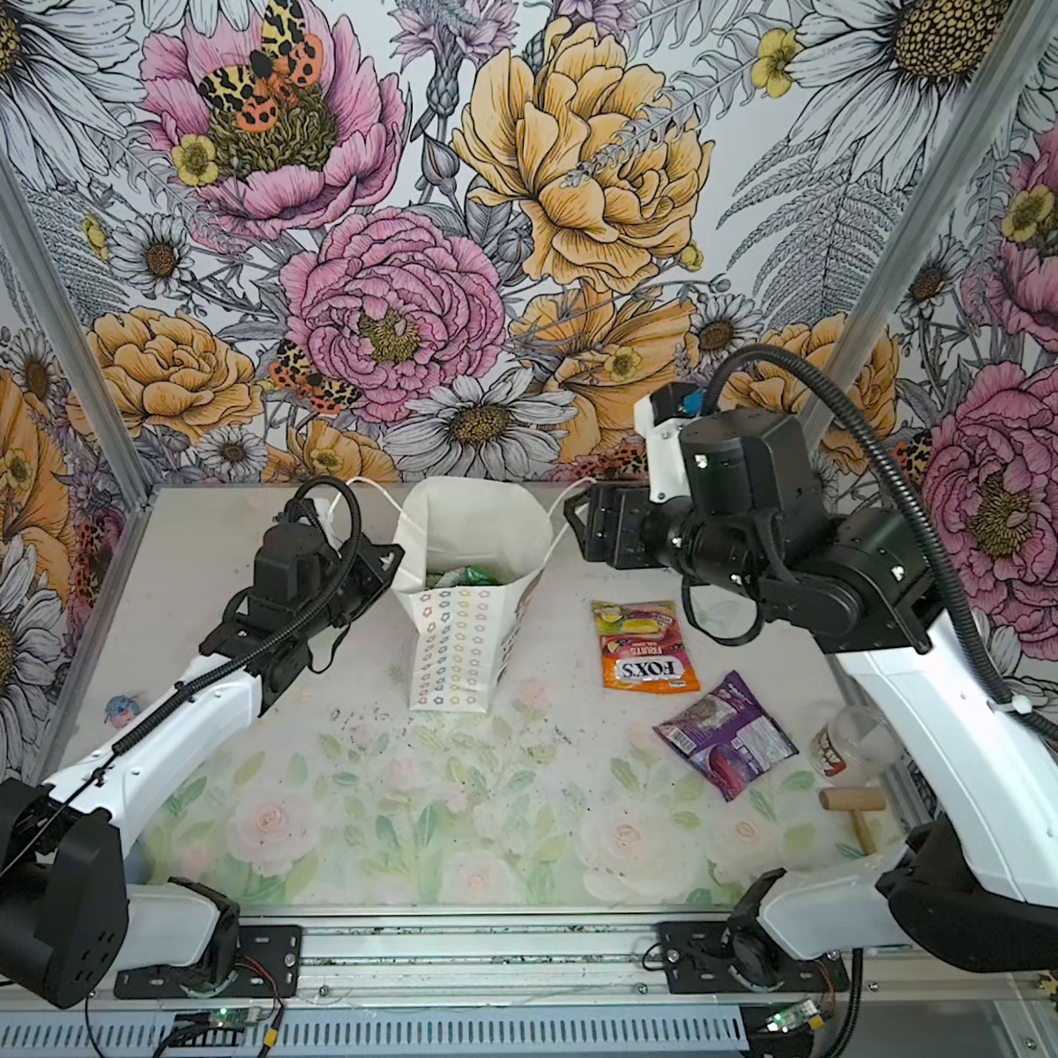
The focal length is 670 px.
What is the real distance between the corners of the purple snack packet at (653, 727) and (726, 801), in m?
0.125
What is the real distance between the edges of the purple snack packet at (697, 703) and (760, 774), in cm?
11.5
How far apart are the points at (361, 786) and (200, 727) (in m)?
0.412
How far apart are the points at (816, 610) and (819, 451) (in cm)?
91.0
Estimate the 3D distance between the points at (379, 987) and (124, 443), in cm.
93.1
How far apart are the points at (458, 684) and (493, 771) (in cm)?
12.3
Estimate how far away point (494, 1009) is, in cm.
72.8
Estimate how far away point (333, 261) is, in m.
0.952
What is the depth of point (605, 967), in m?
0.770
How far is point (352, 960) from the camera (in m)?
0.772
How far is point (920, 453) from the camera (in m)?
0.924
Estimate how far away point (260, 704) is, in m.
0.595
